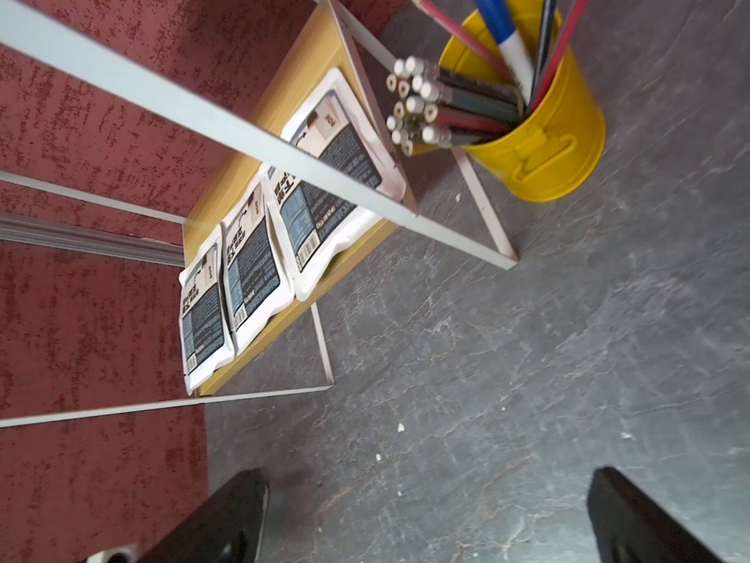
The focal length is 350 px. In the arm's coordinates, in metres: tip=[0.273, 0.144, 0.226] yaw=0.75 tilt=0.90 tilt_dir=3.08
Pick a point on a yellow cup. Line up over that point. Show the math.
Yellow cup: at (548, 154)
Spot straight below the gripper: (614, 400)
Offset right in the picture ≈ -0.014 m
Offset up in the picture ≈ 0.157 m
Picture right, in the arm's axes = (cos(yaw), sin(yaw)) = (cos(0.75), sin(0.75)) = (0.732, 0.682)
Picture up, in the arm's axes = (-sin(yaw), cos(yaw)) = (-0.682, 0.732)
Move = offset right · picture right + offset up · picture up = -0.014 · (0.732, 0.682) + 0.157 · (-0.682, 0.732) = (-0.117, 0.105) m
New position = tip + move = (0.273, 0.144) + (-0.117, 0.105) = (0.156, 0.249) m
Length of the move = √((-0.117)² + 0.105²) = 0.157 m
Lined up already (within 0.02 m)? 0.157 ≥ 0.02, so no
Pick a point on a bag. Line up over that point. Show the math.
Bag: at (318, 223)
Spot straight below the gripper: (614, 400)
Offset right in the picture ≈ -0.121 m
Offset up in the picture ≈ 0.107 m
Picture right, in the arm's axes = (cos(yaw), sin(yaw)) = (cos(0.75), sin(0.75)) = (0.732, 0.682)
Picture up, in the arm's axes = (-sin(yaw), cos(yaw)) = (-0.682, 0.732)
Move = offset right · picture right + offset up · picture up = -0.121 · (0.732, 0.682) + 0.107 · (-0.682, 0.732) = (-0.162, -0.004) m
New position = tip + move = (0.273, 0.144) + (-0.162, -0.004) = (0.111, 0.140) m
Length of the move = √((-0.162)² + (-0.004)²) = 0.162 m
Lined up already (within 0.02 m)? 0.162 ≥ 0.02, so no
